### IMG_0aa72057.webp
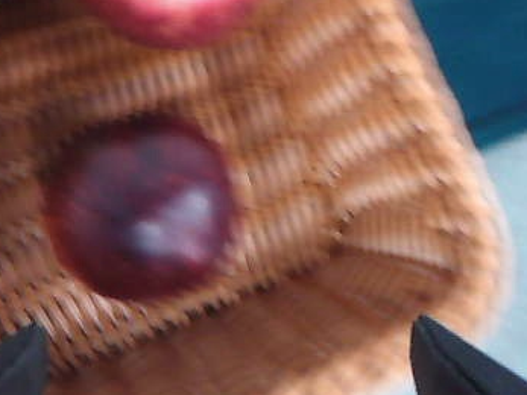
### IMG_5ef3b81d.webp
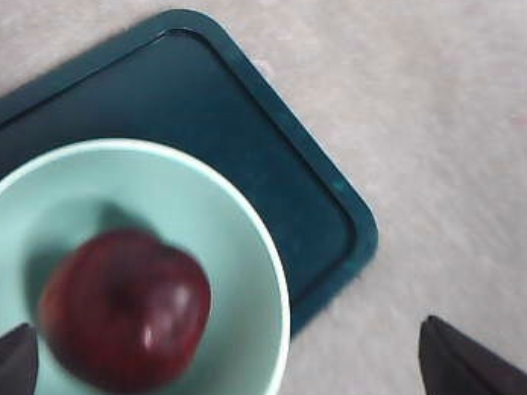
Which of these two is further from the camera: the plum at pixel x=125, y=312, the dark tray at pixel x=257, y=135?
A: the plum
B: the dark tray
B
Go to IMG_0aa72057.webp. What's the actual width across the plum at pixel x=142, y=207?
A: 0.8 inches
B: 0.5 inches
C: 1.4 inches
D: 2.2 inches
D
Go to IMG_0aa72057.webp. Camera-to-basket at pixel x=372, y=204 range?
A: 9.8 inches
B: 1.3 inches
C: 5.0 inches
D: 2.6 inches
A
